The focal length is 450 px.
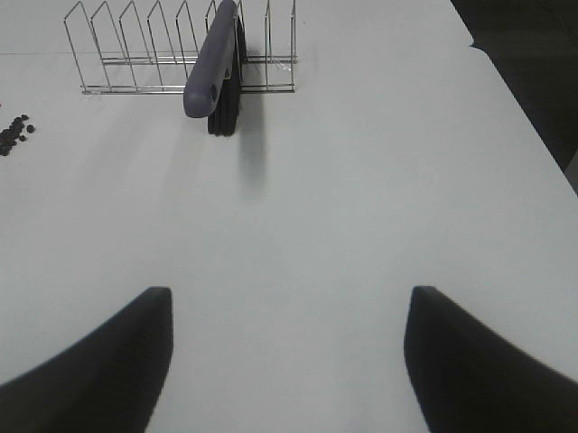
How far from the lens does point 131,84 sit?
2.157 ft

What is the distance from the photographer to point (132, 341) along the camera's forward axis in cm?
9.1

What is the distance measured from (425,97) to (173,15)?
0.472 meters

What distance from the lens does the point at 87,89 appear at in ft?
2.127

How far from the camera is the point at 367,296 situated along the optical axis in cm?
40.9

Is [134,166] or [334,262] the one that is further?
[134,166]

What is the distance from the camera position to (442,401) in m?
0.098

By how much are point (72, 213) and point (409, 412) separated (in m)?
0.380

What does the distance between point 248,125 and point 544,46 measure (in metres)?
2.422

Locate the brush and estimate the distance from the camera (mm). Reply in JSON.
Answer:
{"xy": [217, 63], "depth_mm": 450}

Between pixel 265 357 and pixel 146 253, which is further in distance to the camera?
pixel 146 253

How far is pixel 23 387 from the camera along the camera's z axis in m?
0.071

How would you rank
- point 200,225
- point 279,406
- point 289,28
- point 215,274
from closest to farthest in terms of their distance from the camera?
point 279,406 → point 215,274 → point 200,225 → point 289,28

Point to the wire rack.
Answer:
(135, 53)

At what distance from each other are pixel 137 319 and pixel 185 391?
0.291 m

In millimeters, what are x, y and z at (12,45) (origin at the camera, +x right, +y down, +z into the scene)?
(-451, -253, 741)

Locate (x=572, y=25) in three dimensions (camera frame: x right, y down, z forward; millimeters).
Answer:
(1596, -991, 2571)

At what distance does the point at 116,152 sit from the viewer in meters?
0.553

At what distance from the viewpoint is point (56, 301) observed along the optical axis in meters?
0.411
